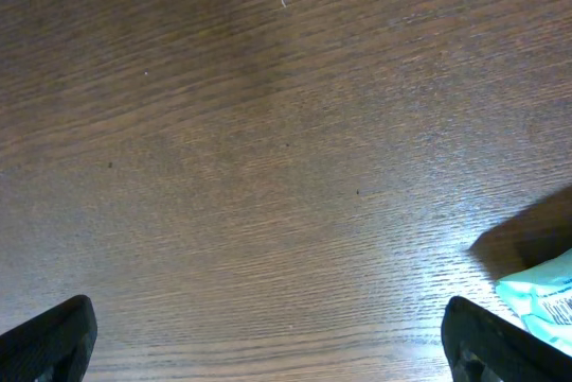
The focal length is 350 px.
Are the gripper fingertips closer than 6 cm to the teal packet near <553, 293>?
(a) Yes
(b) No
(b) No
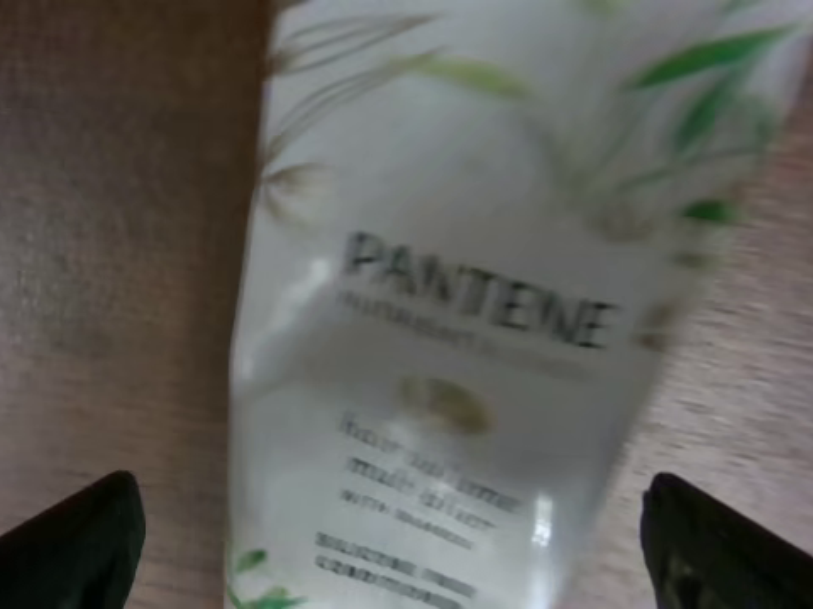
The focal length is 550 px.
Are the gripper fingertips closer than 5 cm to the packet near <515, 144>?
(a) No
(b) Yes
(a) No
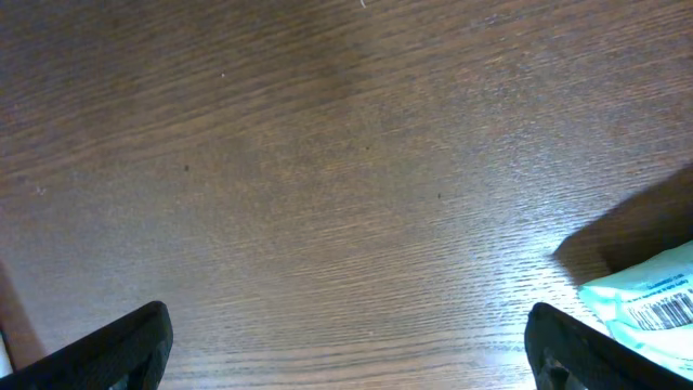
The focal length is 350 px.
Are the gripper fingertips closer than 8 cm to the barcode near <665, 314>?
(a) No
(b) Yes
(a) No
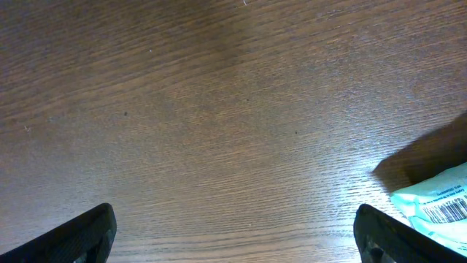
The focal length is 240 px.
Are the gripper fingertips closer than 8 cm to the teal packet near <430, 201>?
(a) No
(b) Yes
(a) No
